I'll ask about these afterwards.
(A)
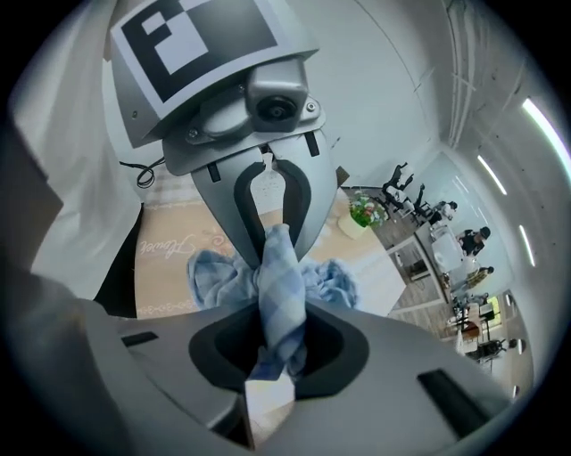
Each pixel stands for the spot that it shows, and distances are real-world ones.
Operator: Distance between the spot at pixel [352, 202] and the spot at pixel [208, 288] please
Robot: 56.9 centimeters.
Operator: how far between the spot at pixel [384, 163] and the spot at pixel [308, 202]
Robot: 288.5 centimeters.
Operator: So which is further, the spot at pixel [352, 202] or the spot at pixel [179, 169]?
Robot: The spot at pixel [352, 202].
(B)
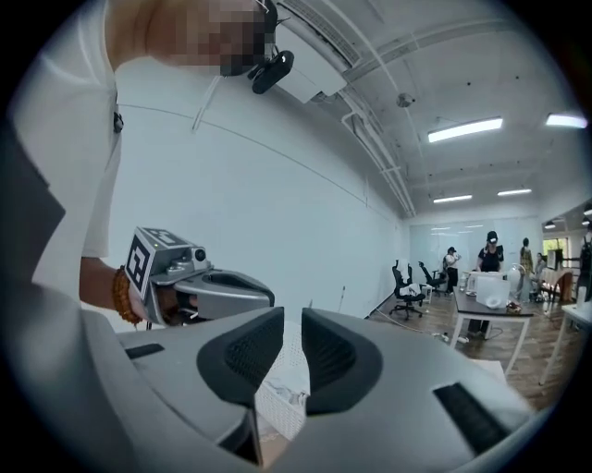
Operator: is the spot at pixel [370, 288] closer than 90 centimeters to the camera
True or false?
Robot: False.
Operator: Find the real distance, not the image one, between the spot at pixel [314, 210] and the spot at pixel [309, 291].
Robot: 82.8 centimeters.
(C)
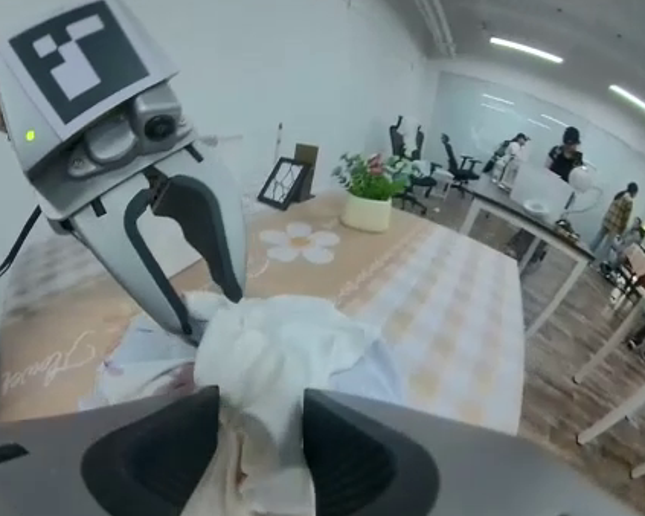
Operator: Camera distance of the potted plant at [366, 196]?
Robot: 54.3 centimeters.
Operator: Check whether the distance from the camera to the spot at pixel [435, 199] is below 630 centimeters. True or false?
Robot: True.
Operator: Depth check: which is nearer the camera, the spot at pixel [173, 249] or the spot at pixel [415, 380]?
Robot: The spot at pixel [415, 380].
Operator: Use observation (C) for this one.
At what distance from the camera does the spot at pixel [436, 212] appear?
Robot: 285.0 centimeters.
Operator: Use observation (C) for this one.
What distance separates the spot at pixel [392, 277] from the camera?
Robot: 42.4 centimeters.
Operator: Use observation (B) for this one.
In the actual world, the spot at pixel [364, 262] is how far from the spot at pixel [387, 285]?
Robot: 124.4 centimeters.
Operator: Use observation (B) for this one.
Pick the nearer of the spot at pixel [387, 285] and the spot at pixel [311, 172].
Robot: The spot at pixel [311, 172].
